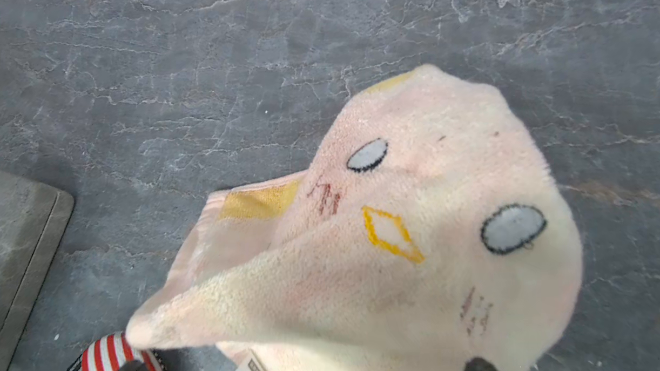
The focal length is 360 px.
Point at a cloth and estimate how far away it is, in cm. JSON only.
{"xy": [394, 262], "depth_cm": 12.1}
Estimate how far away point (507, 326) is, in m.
0.126
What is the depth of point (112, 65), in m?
0.304
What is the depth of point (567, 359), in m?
0.178
